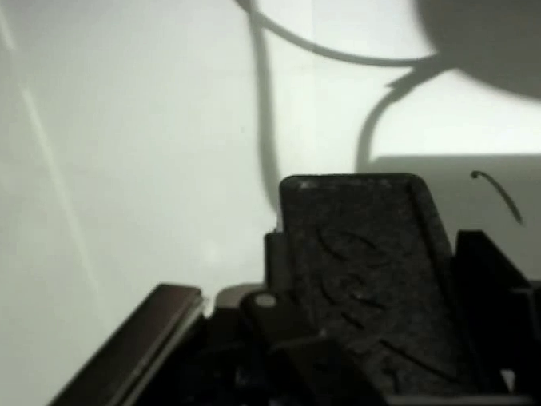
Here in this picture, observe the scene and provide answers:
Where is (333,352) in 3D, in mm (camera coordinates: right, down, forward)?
(11, 25, 98)

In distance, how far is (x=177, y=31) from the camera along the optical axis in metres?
0.411

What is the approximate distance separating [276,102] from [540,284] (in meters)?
0.203

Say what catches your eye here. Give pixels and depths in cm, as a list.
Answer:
- black rectangular block (379,285): 15.2 cm

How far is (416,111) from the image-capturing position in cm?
29.7

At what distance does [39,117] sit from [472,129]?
0.228 meters

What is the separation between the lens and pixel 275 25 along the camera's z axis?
411 mm

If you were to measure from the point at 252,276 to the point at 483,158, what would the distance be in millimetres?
120

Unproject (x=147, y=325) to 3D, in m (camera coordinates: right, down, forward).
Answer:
(-0.023, 0.023, 0.112)

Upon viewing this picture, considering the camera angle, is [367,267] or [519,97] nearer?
[367,267]

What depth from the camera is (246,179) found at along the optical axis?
26.1cm

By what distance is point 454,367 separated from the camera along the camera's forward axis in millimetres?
137

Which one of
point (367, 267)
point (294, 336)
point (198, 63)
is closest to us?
point (294, 336)

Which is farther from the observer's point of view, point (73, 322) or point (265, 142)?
point (265, 142)

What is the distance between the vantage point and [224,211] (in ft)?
0.802

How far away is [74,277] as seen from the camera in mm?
223

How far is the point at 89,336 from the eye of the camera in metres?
0.200

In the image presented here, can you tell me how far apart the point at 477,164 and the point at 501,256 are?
4.51 inches
